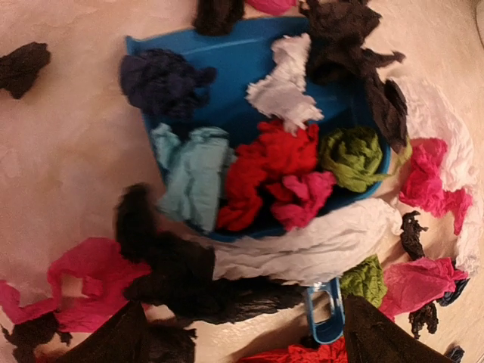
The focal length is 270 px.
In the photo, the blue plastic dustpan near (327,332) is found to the right of the gripper.
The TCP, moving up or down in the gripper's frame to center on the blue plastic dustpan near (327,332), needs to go 4.6 centimeters down.
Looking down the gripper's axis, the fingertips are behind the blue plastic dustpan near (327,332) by 1.6 centimeters.
